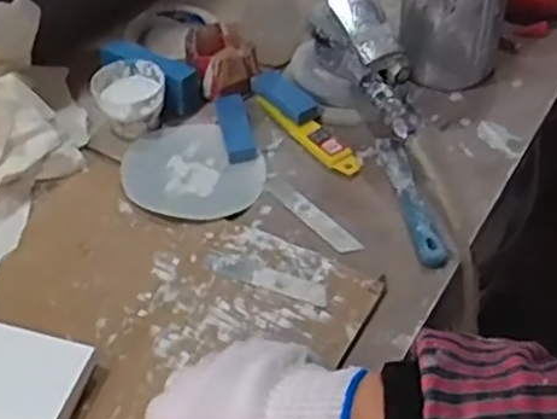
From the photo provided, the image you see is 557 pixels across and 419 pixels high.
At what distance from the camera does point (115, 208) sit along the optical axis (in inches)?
23.39

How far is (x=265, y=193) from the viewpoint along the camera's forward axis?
609mm

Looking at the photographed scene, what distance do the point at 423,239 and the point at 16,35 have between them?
37.7cm

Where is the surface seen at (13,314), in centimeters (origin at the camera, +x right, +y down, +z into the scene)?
(-18.5, 7.3, 52.8)

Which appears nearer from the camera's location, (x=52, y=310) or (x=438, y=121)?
(x=52, y=310)

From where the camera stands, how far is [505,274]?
7.815 ft

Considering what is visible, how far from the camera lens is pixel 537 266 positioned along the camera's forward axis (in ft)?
7.805

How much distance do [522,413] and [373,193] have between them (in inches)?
11.32

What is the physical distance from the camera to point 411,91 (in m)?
0.697

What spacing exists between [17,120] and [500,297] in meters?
2.134

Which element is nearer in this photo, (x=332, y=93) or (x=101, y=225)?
(x=101, y=225)

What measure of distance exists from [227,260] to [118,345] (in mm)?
100

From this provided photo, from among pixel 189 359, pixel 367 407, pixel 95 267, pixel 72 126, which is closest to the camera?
pixel 367 407

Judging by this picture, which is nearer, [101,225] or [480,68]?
[101,225]

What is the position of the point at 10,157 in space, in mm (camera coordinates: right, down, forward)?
(-210, -41, 585)

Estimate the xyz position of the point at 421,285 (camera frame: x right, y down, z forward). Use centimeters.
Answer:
(10.5, 5.6, 54.3)

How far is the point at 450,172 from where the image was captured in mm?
629

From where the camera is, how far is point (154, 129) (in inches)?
25.89

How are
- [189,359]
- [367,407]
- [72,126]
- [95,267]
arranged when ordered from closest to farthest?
[367,407], [189,359], [95,267], [72,126]

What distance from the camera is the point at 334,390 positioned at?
38.4cm

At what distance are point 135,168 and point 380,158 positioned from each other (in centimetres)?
20.7

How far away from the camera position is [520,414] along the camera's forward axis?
0.344 meters

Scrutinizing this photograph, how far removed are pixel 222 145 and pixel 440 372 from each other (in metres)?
0.334
